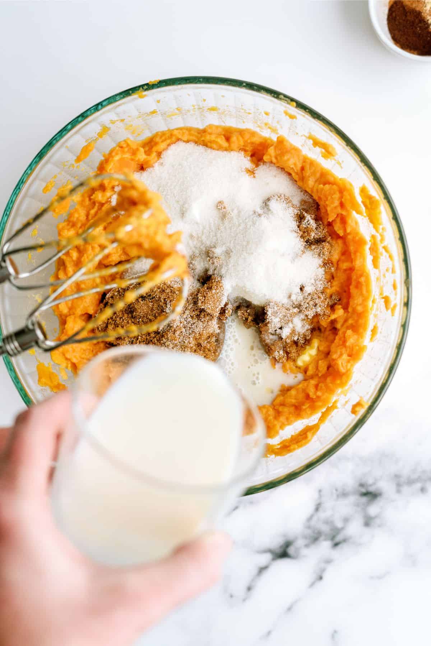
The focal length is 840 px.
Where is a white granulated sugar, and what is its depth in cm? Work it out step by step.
Location: (236, 222)
Opposite edges: (166, 150), (307, 292)
Size in pixels = sqrt((307 - 166)**2 + (292 - 150)**2) = 200 px
Actual size ~ 11.7 cm
Distance = focal length * actual size / size in pixels = 840 * 11.7 / 200 = 49.1 cm
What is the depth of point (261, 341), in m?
0.51
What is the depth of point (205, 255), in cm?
49.5
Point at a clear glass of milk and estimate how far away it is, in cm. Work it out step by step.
Location: (151, 454)
Opposite edges: (84, 553), (212, 363)
Size in pixels = sqrt((212 - 84)**2 + (553 - 363)**2) = 229 px
Actual size ~ 9.6 cm
Distance = focal length * actual size / size in pixels = 840 * 9.6 / 229 = 35.2 cm
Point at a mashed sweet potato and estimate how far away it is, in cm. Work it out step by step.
Location: (342, 283)
Opposite edges: (101, 161), (362, 347)
Size in pixels = sqrt((362 - 101)**2 + (347 - 161)**2) = 320 px
Actual size ~ 18.7 cm
Distance = focal length * actual size / size in pixels = 840 * 18.7 / 320 = 49.1 cm
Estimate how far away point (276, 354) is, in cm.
49.7
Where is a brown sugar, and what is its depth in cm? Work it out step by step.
Location: (218, 309)
Opposite edges: (97, 331), (326, 263)
Size in pixels = sqrt((326 - 97)**2 + (331 - 263)**2) = 239 px
Actual size ~ 14.0 cm
Distance = focal length * actual size / size in pixels = 840 * 14.0 / 239 = 49.2 cm
